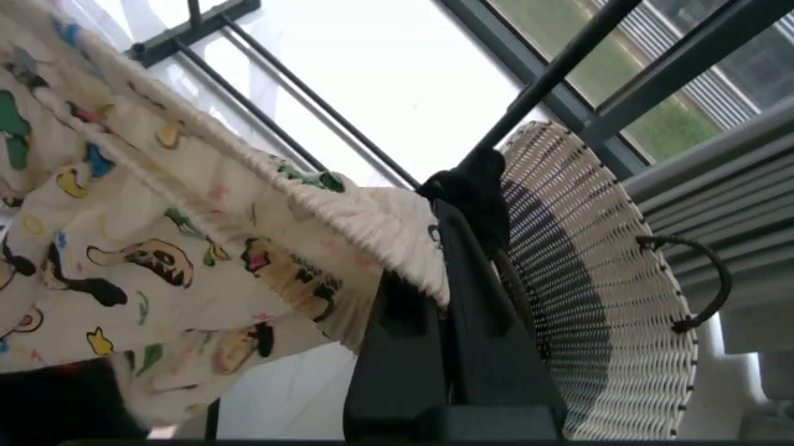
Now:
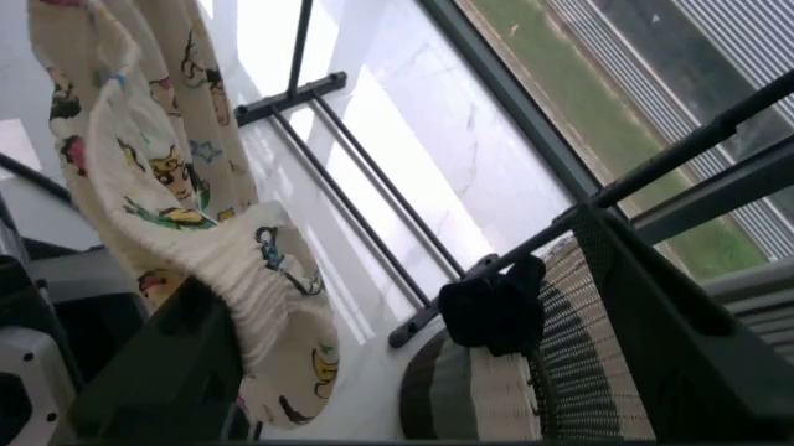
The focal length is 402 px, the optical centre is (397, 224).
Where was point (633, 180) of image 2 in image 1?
[592, 34]
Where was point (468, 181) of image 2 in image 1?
[418, 94]
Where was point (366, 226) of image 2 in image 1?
[312, 159]
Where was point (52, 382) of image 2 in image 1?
out of view
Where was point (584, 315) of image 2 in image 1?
[558, 210]
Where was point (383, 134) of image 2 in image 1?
[315, 55]
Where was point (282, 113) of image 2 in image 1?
[190, 47]
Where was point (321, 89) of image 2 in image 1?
[232, 13]
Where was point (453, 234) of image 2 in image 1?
[410, 154]
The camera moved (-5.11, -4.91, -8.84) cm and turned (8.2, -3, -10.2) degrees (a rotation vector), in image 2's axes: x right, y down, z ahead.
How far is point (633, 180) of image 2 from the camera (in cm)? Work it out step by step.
In image 1: (592, 34)
Lens distortion: small
With the camera's turn undone = (592, 34) rotated by (-8.2, 3, 10.2) degrees = (633, 133)
Disparity in y = 133 - 180 = -47 px
Pixels from centre = 133 - 224 = -91 px
Depth = (focal length * move down - pixels from centre * move ahead) / disparity = (402 * (-4.91) - (-91) * (-8.84)) / (-47) = (-1973.82 - 804.44) / (-47) = -2778.26 / (-47) = 59.1 cm
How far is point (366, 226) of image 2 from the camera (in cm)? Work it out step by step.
In image 1: (312, 159)
Lens distortion: small
With the camera's turn undone = (312, 159) rotated by (-8.2, 3, 10.2) degrees = (342, 205)
Disparity in x = 342 - 366 = -24 px
Pixels from centre = 342 - 397 = -55 px
Depth = (focal length * move right - pixels from centre * move ahead) / disparity = (402 * (-5.11) - (-55) * (-8.84)) / (-24) = (-2054.22 - 486.2) / (-24) = -2540.42 / (-24) = 105.9 cm
